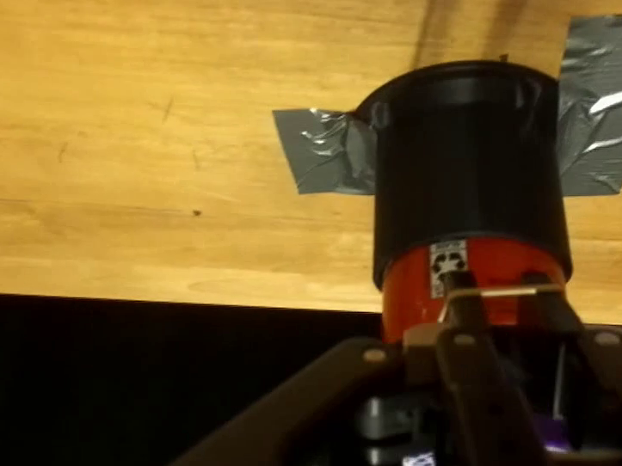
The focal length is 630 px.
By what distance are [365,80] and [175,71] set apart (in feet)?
0.243

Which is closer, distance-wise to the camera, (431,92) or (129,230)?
(431,92)

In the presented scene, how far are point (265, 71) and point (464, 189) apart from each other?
0.299ft

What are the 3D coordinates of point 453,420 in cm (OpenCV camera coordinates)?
(2.1, 2.8, 9.3)

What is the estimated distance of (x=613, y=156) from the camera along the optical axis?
27.9 centimetres

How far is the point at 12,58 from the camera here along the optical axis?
254mm

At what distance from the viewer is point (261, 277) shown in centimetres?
44.0

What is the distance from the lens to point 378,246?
0.239 metres

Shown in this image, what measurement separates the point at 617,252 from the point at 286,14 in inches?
10.36

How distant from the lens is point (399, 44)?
0.230m

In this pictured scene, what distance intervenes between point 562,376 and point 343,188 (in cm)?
20.1

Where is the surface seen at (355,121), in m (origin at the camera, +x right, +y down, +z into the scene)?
(0.019, -0.047, 0.266)

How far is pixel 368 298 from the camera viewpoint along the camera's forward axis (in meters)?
0.465

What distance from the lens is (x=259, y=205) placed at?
349 mm

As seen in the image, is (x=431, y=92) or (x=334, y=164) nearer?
(x=431, y=92)

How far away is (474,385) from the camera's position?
3.97 inches

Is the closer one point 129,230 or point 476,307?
point 476,307
